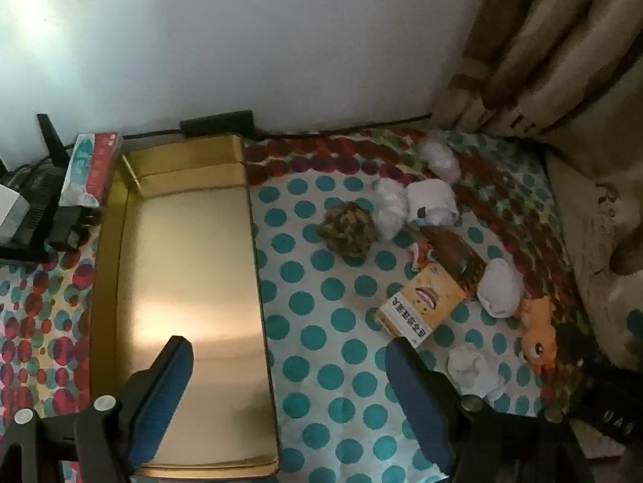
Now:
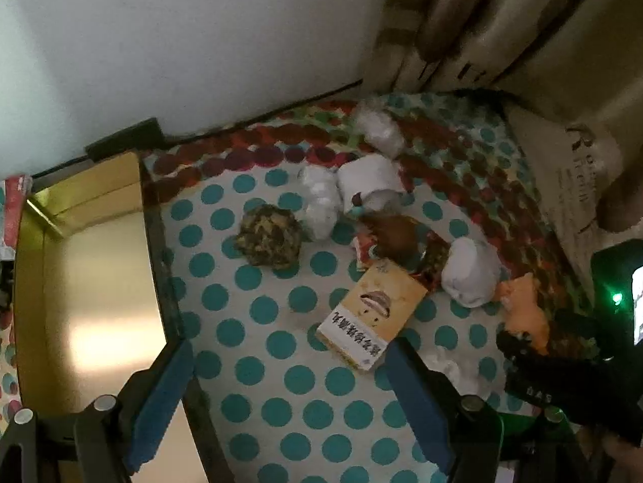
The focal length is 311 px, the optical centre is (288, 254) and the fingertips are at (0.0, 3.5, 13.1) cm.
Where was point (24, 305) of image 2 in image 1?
[106, 249]
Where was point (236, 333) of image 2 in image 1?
[307, 304]
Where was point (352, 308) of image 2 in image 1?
[408, 296]
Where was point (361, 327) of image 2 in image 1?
[413, 312]
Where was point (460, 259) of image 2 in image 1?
[493, 276]
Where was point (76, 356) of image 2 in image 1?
[146, 306]
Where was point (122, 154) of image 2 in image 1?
[222, 135]
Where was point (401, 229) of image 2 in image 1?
[451, 243]
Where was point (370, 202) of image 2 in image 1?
[431, 216]
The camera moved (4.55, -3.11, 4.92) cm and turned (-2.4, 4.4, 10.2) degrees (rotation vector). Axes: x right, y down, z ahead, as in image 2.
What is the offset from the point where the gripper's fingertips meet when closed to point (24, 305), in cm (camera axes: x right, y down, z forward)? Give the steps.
Match in image 1: (106, 249)
Lens distortion: too large to triangulate
Depth ≈ 19.9 cm
Right of the camera ≈ -23.5 cm
Down from the camera ≈ 4.5 cm
Offset = (right, down, depth) - fingertips = (-23.5, 4.5, 19.9) - (0.0, 3.5, 13.1) = (-23.5, 1.0, 6.8) cm
Would closing now pinch that exact spot? no
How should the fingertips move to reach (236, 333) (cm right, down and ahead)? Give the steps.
Match in image 1: (307, 304)
Lens distortion: small
With the camera's turn undone = (307, 304) rotated by (2.4, -4.4, -10.2) degrees = (291, 289)
Parallax in x = 291 - 236 = 55 px
Pixels from centre = 291 - 288 = 3 px
Depth = (focal length · move right - pixels from centre · move ahead) / parallax = (311 · 4.55 - 3 · 4.92) / 55 = (1415.05 - 14.76) / 55 = 1400.29 / 55 = 25.5 cm
Right of the camera ≈ -4.4 cm
Down from the camera ≈ 6.7 cm
Offset = (right, down, depth) - fingertips = (-4.4, 6.7, 25.5) - (0.0, 3.5, 13.1) = (-4.4, 3.2, 12.4) cm
Would closing now pinch that exact spot? no
